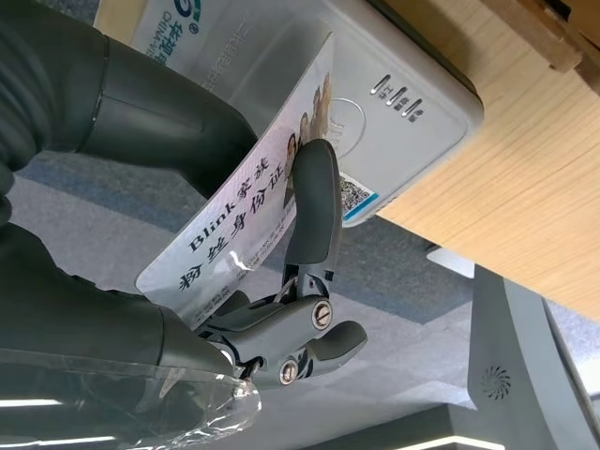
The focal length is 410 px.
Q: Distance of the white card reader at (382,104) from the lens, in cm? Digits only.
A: 14.6
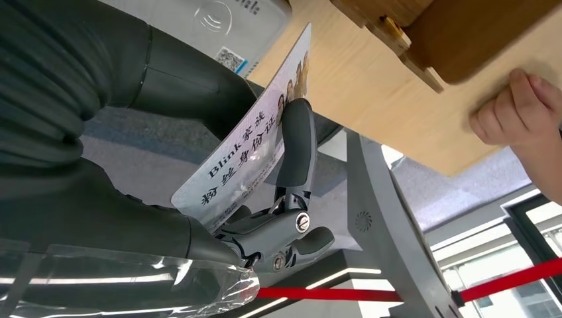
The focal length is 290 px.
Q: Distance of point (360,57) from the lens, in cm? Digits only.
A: 29.6
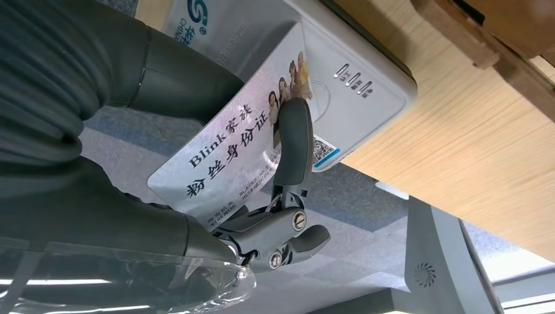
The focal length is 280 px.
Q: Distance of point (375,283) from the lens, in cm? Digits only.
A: 282.8
